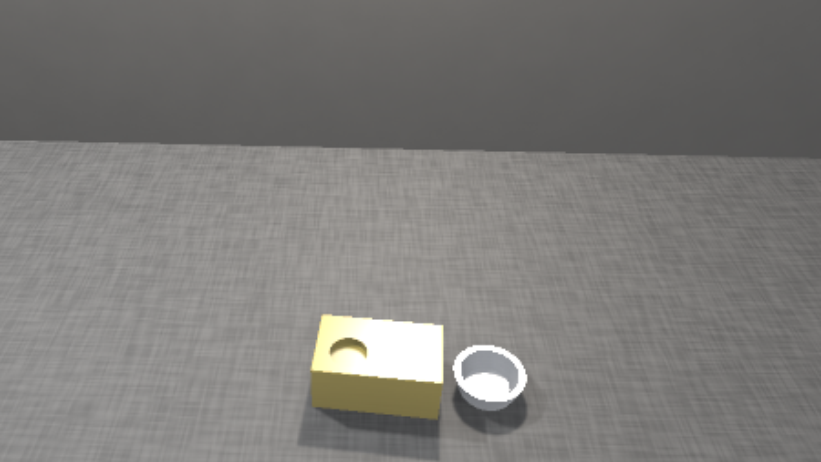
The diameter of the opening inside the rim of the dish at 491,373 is 4.3 centimetres.
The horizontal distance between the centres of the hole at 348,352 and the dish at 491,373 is 10.4 centimetres.
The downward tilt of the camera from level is 38 degrees.
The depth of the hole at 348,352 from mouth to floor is 0.6 centimetres.
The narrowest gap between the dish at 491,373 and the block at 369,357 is 1.0 centimetres.
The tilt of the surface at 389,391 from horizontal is 90 degrees.
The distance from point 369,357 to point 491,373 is 10.3 centimetres.
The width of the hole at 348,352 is 2.7 centimetres.
